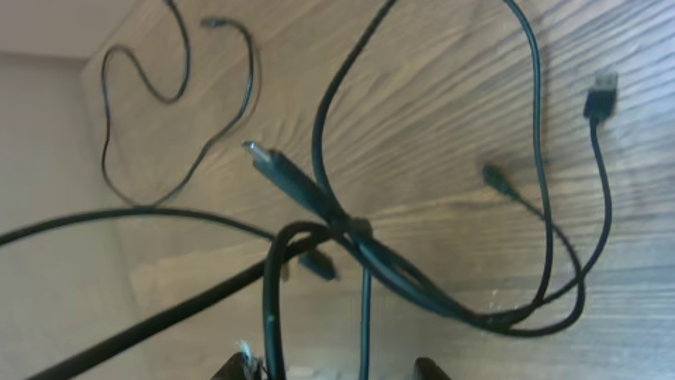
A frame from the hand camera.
Prompt: Estimate depth: pixel 463,249.
Response: 14.9 inches

Prompt: Estimate depth: pixel 293,59.
Response: 19.0 inches

Prompt: Estimate depth: pixel 582,353.
Response: 12.8 inches

Prompt: Estimate depth: pixel 4,228.
Response: 28.8 inches

Prompt: Estimate depth: pixel 35,214.
Response: 30.2 inches

Prompt: Estimate depth: pixel 532,41.
Response: 12.5 inches

